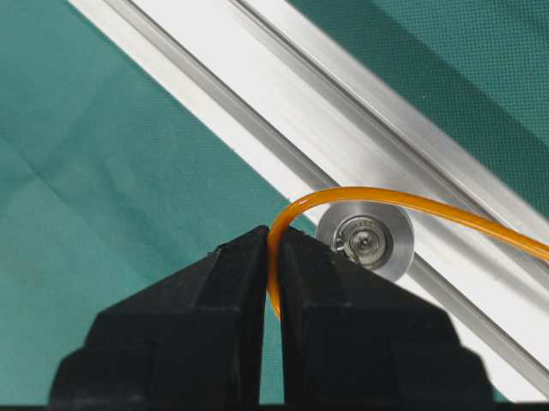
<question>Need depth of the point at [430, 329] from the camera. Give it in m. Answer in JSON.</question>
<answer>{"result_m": 0.08}</answer>
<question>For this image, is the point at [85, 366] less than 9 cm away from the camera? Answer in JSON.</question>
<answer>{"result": true}</answer>
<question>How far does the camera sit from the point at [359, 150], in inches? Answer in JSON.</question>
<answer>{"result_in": 8}</answer>
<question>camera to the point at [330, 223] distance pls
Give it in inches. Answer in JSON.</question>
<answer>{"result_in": 7}</answer>
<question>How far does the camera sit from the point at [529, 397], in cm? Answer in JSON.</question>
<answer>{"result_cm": 21}</answer>
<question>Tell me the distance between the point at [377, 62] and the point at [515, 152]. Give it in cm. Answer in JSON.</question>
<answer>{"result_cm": 7}</answer>
